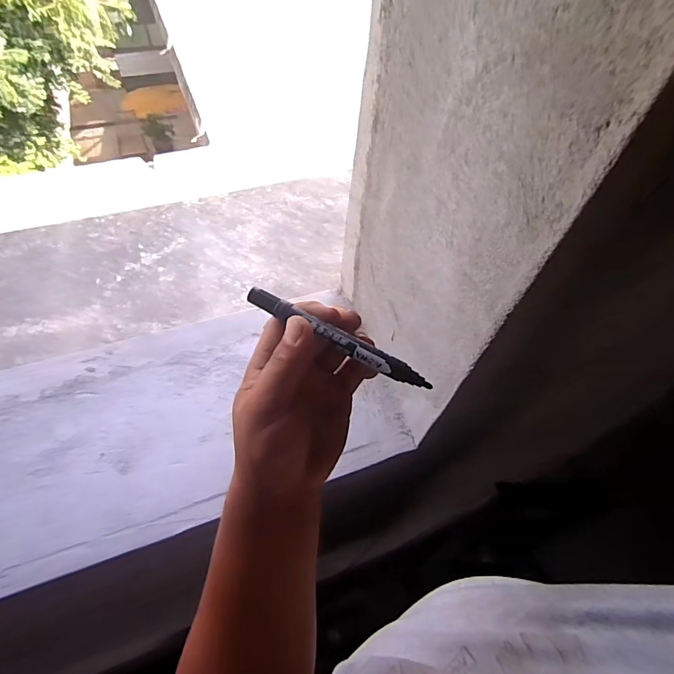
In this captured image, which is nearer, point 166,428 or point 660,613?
point 660,613

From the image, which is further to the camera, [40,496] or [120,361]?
[120,361]

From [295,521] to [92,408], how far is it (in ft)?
1.876

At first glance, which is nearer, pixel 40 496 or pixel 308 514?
pixel 308 514

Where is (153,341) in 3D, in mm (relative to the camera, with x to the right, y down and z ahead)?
(-355, 8, 822)

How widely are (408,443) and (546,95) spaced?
555mm

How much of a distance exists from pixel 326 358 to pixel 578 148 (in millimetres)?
239

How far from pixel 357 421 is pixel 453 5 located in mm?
603

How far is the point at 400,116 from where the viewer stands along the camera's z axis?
0.504 m

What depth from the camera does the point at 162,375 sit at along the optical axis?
0.775 meters

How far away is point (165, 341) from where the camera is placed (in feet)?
2.708

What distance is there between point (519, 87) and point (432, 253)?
211mm

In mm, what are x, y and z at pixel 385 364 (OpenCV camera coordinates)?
(32, 18, 281)

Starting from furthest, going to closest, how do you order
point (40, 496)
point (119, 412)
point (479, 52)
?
point (119, 412) → point (40, 496) → point (479, 52)

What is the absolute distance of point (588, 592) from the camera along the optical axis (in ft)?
1.112

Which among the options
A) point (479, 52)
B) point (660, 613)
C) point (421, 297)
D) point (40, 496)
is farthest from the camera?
point (40, 496)

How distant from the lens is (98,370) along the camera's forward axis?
2.520 feet

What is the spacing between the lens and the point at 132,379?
76.8 cm

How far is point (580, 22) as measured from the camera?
0.884ft

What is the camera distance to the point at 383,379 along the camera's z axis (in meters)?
0.785

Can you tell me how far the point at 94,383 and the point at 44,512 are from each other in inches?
8.49

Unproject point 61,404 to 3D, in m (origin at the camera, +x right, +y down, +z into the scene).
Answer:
(-0.471, 0.116, 0.728)

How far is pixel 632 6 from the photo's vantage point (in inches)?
9.44
